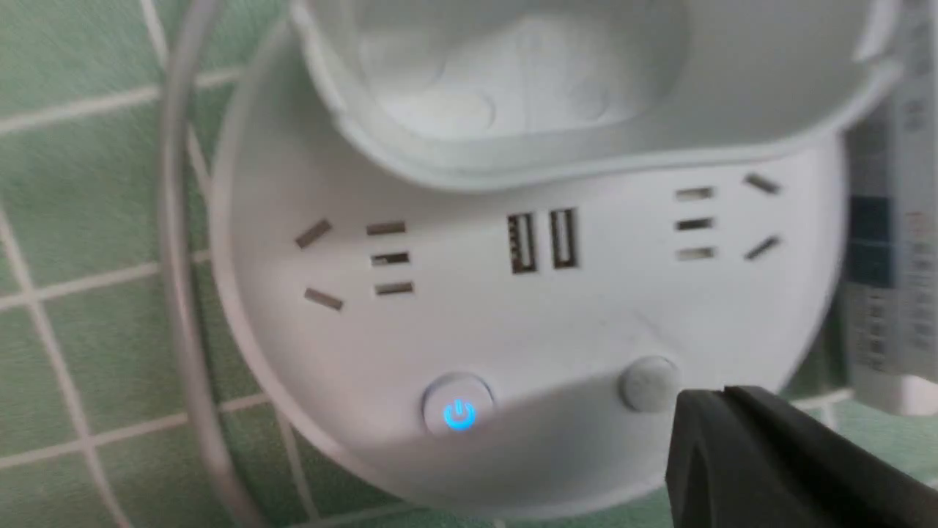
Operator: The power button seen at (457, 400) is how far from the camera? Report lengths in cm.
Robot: Approximately 14 cm
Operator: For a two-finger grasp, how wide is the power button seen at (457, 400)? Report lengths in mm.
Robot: Approximately 14 mm
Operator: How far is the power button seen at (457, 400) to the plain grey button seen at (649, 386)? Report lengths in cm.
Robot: Approximately 4 cm
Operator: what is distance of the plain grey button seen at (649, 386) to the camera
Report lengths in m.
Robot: Approximately 0.14 m
